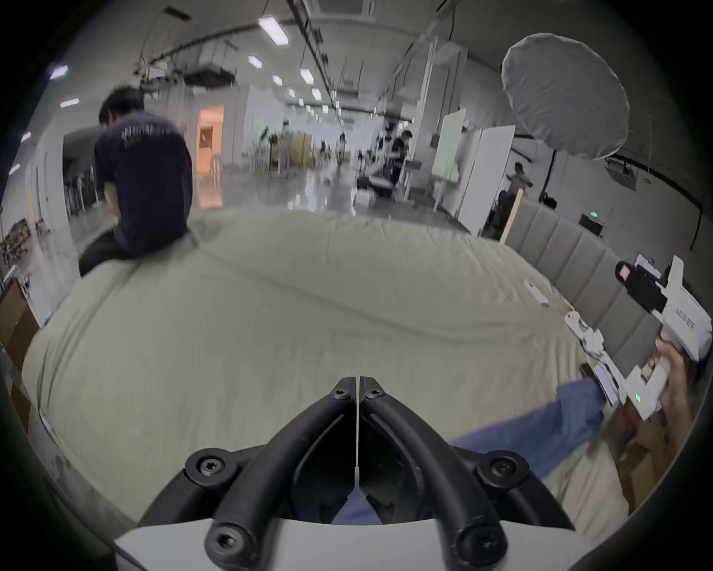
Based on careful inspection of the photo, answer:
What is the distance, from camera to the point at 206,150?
4.650m

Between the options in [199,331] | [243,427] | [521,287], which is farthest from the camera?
[521,287]

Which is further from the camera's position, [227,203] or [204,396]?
[227,203]

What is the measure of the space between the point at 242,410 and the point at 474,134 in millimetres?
4381

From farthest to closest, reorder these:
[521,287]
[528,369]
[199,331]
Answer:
[521,287]
[528,369]
[199,331]

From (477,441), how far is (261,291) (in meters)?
0.490

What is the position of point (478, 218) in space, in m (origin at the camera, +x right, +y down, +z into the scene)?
(1.784, -1.002, 2.681)

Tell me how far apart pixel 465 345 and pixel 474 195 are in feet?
10.831

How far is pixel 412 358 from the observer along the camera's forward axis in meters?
0.353

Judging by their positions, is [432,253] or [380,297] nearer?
[380,297]

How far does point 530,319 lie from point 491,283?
0.645 feet

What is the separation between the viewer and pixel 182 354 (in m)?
0.259

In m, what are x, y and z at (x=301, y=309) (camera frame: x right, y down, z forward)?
(-0.110, 0.044, 0.407)

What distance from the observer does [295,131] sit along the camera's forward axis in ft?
17.375

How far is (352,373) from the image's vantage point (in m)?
0.311

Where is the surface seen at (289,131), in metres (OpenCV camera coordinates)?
(-2.129, -4.869, 5.267)

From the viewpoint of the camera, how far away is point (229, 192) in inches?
127.79

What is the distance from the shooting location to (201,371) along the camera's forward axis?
0.817 feet

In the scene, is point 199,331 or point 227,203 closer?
point 199,331

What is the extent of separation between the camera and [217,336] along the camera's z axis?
12.13 inches

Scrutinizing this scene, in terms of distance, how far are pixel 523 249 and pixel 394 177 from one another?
4.238 meters

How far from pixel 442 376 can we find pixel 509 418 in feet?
0.518

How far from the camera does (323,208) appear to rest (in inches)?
110.93
